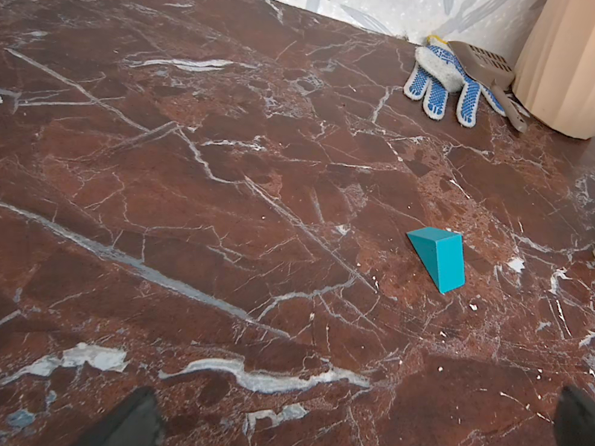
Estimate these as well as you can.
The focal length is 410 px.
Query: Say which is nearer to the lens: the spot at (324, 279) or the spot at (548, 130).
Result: The spot at (324, 279)
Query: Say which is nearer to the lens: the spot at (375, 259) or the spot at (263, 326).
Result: The spot at (263, 326)
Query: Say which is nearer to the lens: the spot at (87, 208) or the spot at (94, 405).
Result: The spot at (94, 405)
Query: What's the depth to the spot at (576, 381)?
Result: 30.7 cm
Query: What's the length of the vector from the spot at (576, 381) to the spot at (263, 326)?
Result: 25.0 cm
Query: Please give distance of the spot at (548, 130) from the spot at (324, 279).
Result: 43.8 cm
